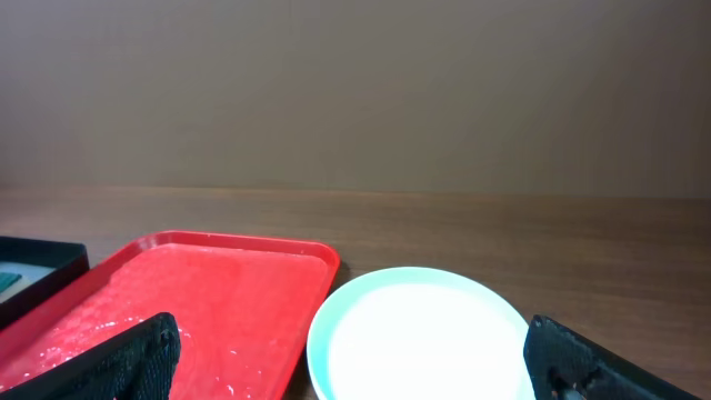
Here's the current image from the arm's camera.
Tell me the distance from the viewpoint to point (684, 196). Give it in centimeters. Reply in plain English.
Answer: Point (684, 196) sits 55.3cm from the camera.
Which object, point (154, 201) or point (533, 228), has more distance to the camera? Reply in plain English.
Answer: Between point (154, 201) and point (533, 228), the more distant from the lens is point (154, 201).
what is distance of point (369, 169) to the camera
Give it in centimeters. Reply in plain English.
Answer: The depth of point (369, 169) is 62.9cm.
Point (311, 58) is how far from the camera? Give it in centimeters. Reply in plain English.
Answer: The distance from the camera to point (311, 58) is 56.4cm.
